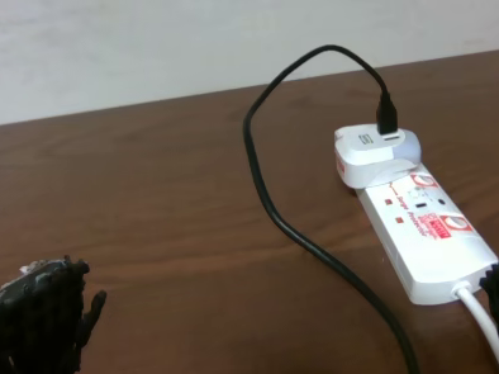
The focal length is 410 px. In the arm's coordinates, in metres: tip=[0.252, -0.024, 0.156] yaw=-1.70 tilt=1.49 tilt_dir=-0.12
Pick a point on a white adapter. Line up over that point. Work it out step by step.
White adapter: pixel (378, 157)
Where the gripper would land: below the picture
Gap right in the picture: about 0.069 m
Gap up in the picture: about 0.225 m
Picture right, in the arm's axes = (cos(yaw), sin(yaw)) = (cos(-1.70), sin(-1.70)) = (-0.129, -0.992)
Picture up, in the arm's axes = (-sin(yaw), cos(yaw)) = (0.992, -0.129)
Move = gap right * picture right + gap up * picture up = 0.069 * (-0.129, -0.992) + 0.225 * (0.992, -0.129) = (0.214, -0.097) m
Goal = tip + move = (0.252, -0.024) + (0.214, -0.097) = (0.466, -0.121) m
Length of the move = sqrt(0.214^2 + (-0.097)^2) = 0.235 m
Lined up before moving (within 0.02 m)? 0.235 >= 0.02, so no
